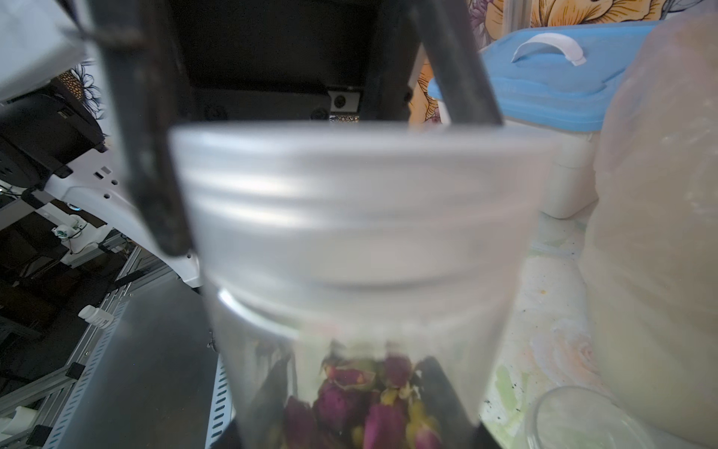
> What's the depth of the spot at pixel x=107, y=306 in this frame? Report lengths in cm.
70 cm.
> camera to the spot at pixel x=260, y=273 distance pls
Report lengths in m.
0.06 m.
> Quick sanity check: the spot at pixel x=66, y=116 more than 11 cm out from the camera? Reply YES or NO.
YES.
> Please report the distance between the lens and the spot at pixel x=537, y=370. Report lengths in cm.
29 cm.
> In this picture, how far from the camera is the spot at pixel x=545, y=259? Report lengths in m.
0.37 m.
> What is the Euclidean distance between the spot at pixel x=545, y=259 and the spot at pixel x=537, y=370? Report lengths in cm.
15 cm.
